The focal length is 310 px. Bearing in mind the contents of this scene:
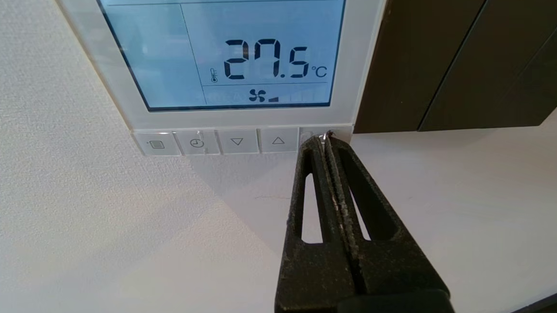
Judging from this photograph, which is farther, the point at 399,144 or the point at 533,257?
the point at 533,257

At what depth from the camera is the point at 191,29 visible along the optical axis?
87 millimetres

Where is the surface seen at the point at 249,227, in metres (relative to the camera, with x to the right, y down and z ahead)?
(-0.021, 0.051, 0.221)

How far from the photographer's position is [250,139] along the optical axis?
12.0 centimetres

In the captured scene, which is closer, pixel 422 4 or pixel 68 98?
pixel 422 4

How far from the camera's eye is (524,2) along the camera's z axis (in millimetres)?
91

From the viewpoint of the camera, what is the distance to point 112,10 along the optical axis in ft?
0.269

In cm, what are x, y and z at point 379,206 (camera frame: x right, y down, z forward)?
(3.1, 1.5, 9.3)

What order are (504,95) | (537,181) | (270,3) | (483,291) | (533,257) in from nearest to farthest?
(270,3) → (504,95) → (537,181) → (533,257) → (483,291)

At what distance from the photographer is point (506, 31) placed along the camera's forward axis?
96 millimetres

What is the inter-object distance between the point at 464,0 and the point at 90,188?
0.644 ft

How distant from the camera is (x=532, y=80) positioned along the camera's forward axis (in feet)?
0.370

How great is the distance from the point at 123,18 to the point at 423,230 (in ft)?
0.790

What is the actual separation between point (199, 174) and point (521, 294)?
475 mm

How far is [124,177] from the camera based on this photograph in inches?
6.74

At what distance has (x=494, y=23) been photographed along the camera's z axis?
9.3cm

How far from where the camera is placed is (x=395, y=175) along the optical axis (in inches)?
7.21

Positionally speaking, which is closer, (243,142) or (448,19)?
(448,19)

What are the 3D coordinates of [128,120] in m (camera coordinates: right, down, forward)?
(-0.053, -0.013, 0.110)

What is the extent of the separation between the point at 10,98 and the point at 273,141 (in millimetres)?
109

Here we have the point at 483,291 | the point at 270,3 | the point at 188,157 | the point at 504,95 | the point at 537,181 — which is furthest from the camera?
the point at 483,291

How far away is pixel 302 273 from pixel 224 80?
63 mm
